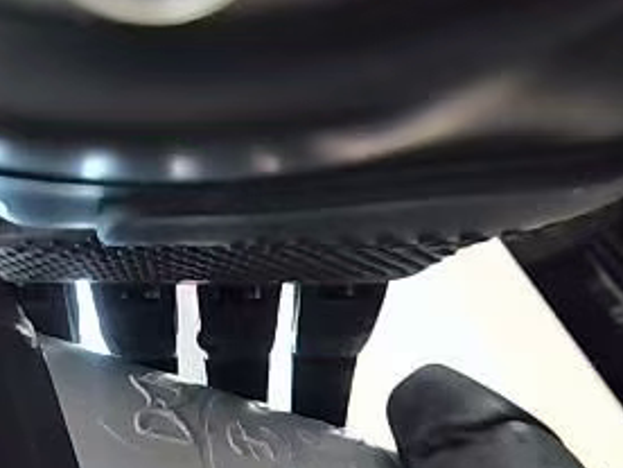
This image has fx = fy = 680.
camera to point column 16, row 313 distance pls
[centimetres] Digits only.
5.9
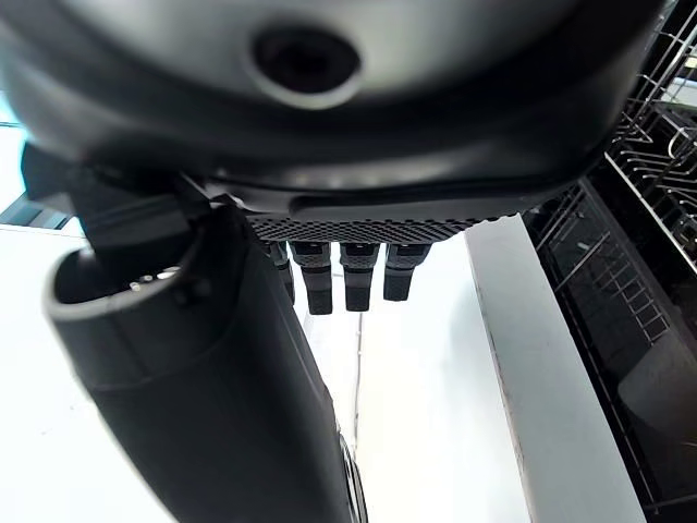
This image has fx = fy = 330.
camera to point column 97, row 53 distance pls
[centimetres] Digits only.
4.1
